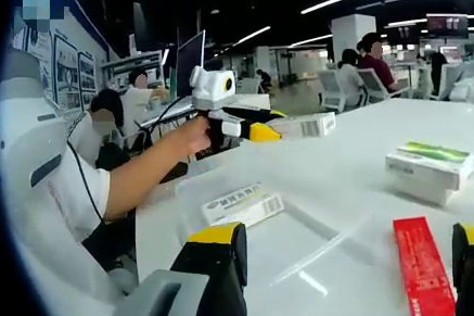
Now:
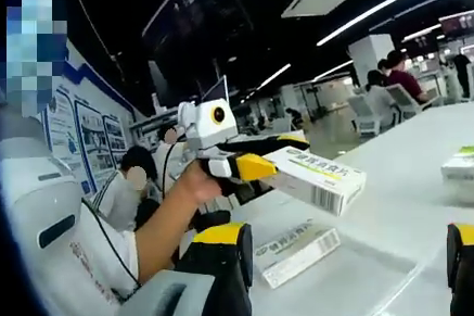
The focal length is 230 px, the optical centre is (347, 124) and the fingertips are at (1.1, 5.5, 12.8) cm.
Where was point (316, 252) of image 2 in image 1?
[260, 212]
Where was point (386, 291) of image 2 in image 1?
[308, 253]
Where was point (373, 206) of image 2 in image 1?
[316, 180]
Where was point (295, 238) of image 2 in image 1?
[243, 197]
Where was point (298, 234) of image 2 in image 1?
[247, 193]
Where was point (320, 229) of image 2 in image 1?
[267, 192]
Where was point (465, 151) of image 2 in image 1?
[411, 146]
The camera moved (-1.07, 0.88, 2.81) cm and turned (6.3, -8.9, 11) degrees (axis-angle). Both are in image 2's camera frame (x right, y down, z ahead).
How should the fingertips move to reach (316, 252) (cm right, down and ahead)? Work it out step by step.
Match in image 1: (260, 212)
Lens distortion: too large to triangulate
Estimated depth: about 25.9 cm
Right of the camera: about -4.0 cm
Down from the camera: about 16.4 cm
From the fingertips = (right, down, depth) - fingertips = (-4.0, 16.4, 25.9) - (1.1, 5.5, 12.8) = (-5.1, 10.9, 13.1) cm
Would the fingertips close on that exact spot? no
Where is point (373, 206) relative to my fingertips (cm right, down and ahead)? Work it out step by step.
Match in image 1: (316, 180)
Lens distortion: small
With the camera's turn undone = (316, 180) rotated by (-6.3, 8.9, -11) degrees = (365, 209)
Parallax in x = 365 - 373 = -8 px, too small to triangulate
Estimated depth: about 37.5 cm
Right of the camera: about 4.5 cm
Down from the camera: about 14.2 cm
From the fingertips = (right, down, depth) - fingertips = (4.5, 14.2, 37.5) - (1.1, 5.5, 12.8) = (3.4, 8.7, 24.7) cm
Would the fingertips close on that exact spot? no
